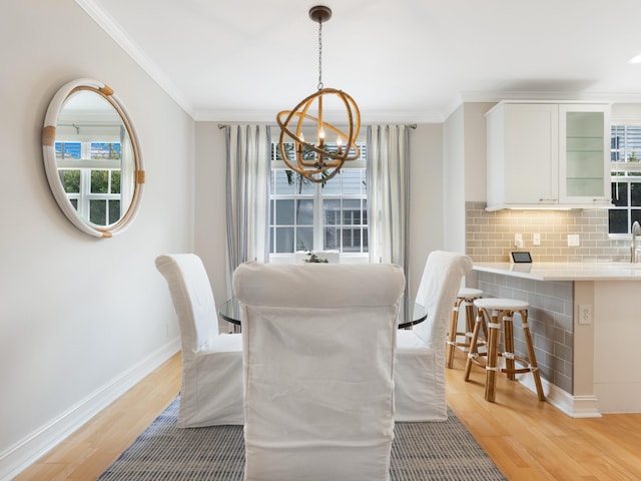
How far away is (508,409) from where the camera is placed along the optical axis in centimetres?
259

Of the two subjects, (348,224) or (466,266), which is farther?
(348,224)

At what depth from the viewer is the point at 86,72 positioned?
8.26ft

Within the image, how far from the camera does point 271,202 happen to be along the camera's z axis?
4.92 m

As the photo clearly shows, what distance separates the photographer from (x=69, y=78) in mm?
2330

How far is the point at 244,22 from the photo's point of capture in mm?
2779

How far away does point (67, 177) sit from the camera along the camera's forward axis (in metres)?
2.24

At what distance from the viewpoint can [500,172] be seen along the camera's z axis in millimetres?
3877

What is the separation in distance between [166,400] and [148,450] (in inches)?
28.1

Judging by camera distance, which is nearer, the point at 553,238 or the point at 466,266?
the point at 466,266

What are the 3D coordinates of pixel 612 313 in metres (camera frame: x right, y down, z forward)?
(1.82, 0.45, 2.52)

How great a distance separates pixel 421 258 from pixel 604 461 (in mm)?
2942

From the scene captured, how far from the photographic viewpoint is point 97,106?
8.43 feet

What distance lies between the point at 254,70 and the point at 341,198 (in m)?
1.87

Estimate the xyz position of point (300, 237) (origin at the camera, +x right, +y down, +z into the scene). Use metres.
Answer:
(-0.24, -0.03, 4.90)

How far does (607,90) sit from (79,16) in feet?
15.4

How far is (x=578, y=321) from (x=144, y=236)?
3208mm

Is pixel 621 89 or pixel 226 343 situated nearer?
pixel 226 343

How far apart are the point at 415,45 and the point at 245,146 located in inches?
88.8

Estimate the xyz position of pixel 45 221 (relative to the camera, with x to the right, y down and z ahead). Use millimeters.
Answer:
(-1453, -98, 2131)

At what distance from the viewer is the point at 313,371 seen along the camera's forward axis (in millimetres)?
1394

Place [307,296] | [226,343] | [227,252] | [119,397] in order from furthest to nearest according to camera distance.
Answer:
[227,252] > [119,397] > [226,343] > [307,296]

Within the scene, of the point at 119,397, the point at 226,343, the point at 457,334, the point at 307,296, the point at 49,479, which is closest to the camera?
the point at 307,296
